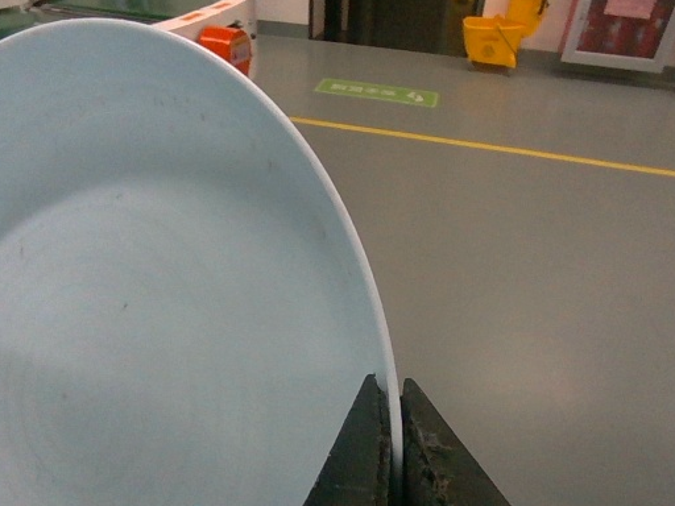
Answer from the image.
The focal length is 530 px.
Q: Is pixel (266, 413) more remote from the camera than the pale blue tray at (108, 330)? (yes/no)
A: No.
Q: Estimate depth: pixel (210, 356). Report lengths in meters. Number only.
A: 0.123
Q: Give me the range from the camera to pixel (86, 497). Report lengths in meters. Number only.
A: 0.131
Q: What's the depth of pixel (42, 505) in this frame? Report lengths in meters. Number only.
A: 0.134
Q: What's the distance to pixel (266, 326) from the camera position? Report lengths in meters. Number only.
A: 0.118
